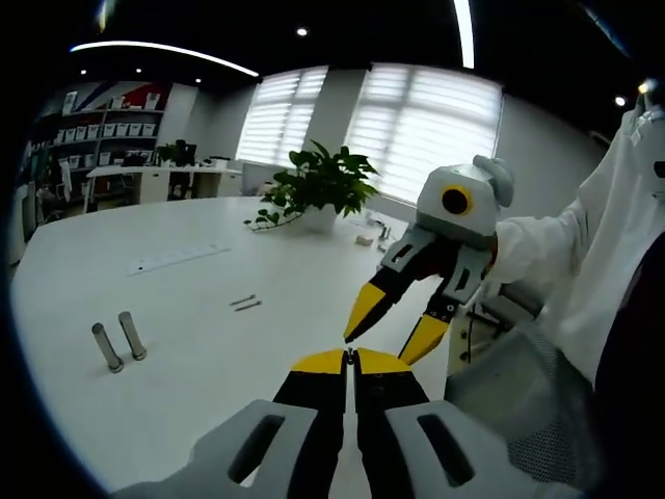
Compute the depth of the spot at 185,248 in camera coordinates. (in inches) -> 17.7 inches
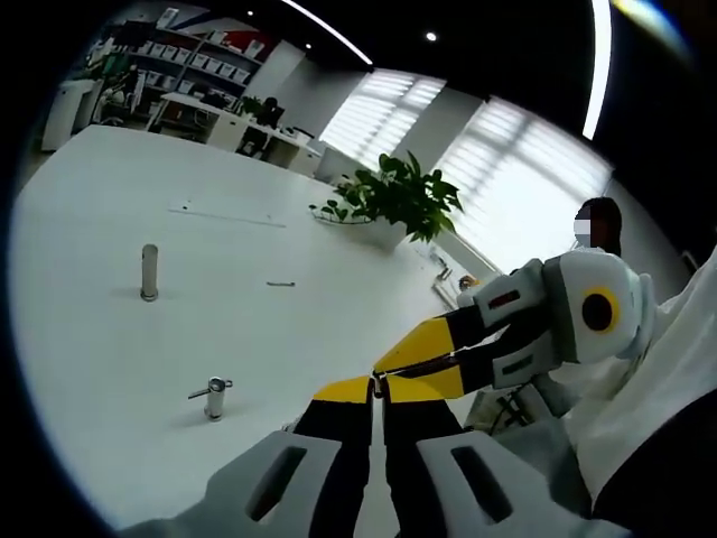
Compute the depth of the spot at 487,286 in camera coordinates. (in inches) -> 5.2 inches
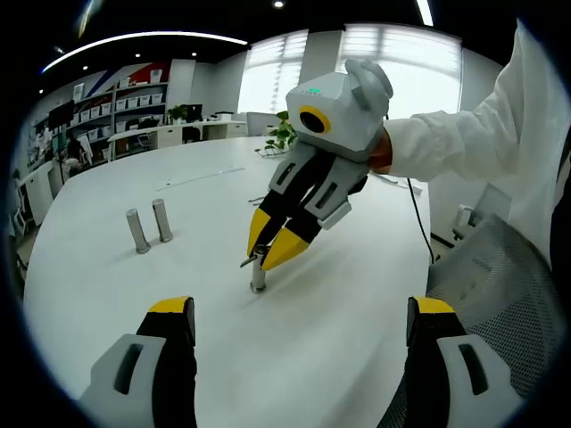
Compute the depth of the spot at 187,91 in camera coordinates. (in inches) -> 141.3 inches
